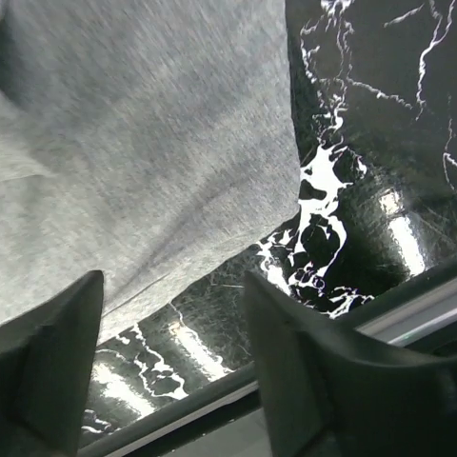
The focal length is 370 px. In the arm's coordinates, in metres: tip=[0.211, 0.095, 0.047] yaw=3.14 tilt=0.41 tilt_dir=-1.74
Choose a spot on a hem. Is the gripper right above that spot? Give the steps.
Hem: at (182, 276)
Where the gripper would land: (166, 236)
Gap right in the image ≈ 0.007 m
Gap up in the image ≈ -0.025 m
Image right, in the arm's axes = (cos(yaw), sin(yaw)) = (cos(3.14), sin(3.14)) = (-1.000, 0.002)
Image up, in the arm's axes = (-sin(yaw), cos(yaw)) = (-0.002, -1.000)
Move = gap right * image right + gap up * image up = 0.007 * (-1.000, 0.002) + (-0.025) * (-0.002, -1.000) = (-0.007, 0.025) m
Target = tip + move = (0.211, 0.095) + (-0.007, 0.025) = (0.204, 0.120) m
Length of the move = sqrt((-0.007)^2 + 0.025^2) = 0.026 m
Lined up (within 0.02 m)? 0.026 >= 0.02, so no
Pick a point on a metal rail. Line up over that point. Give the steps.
Metal rail: at (420, 315)
Where the gripper would land: (166, 236)
Gap right in the image ≈ 0.162 m
Gap up in the image ≈ -0.073 m
Image right, in the arm's axes = (cos(yaw), sin(yaw)) = (cos(3.14), sin(3.14)) = (-1.000, 0.002)
Image up, in the arm's axes = (-sin(yaw), cos(yaw)) = (-0.002, -1.000)
Move = gap right * image right + gap up * image up = 0.162 * (-1.000, 0.002) + (-0.073) * (-0.002, -1.000) = (-0.162, 0.073) m
Target = tip + move = (0.211, 0.095) + (-0.162, 0.073) = (0.049, 0.168) m
Length of the move = sqrt((-0.162)^2 + 0.073^2) = 0.178 m
Already lined up (within 0.02 m)? 0.178 >= 0.02, so no
